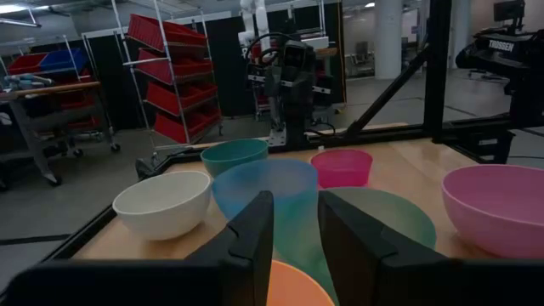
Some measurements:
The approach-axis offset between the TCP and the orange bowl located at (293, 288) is 3.6 in.
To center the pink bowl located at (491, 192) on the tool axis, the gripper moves 11.8 in to the right and 5.0 in down.
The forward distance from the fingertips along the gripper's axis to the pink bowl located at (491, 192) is 9.9 in.
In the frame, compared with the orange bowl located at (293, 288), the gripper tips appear higher.
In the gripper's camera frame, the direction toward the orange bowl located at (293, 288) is down.
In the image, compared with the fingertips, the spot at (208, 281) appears lower.
